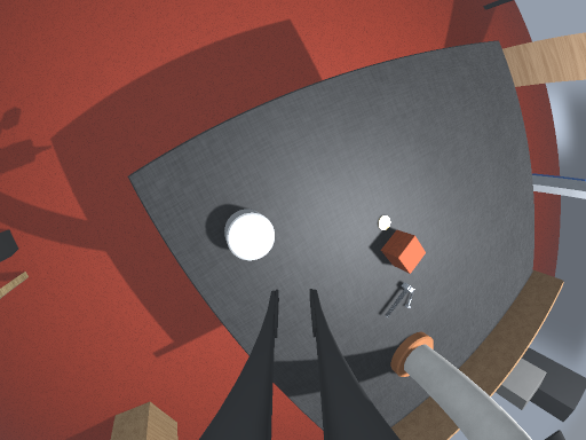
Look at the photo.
> Check if the cylinder at (248,234) is closer to camera than the cube at (403,251).
(a) Yes (b) No
(a) Yes
> The spot at (12,142) from the cube at (403,251), distance?
(a) 3.304 m (b) 6.767 m (c) 1.614 m
(c) 1.614 m
> the depth at the bolt at (405,289)?
(a) 2.899 m (b) 0.704 m (c) 1.429 m (d) 0.347 m
(d) 0.347 m
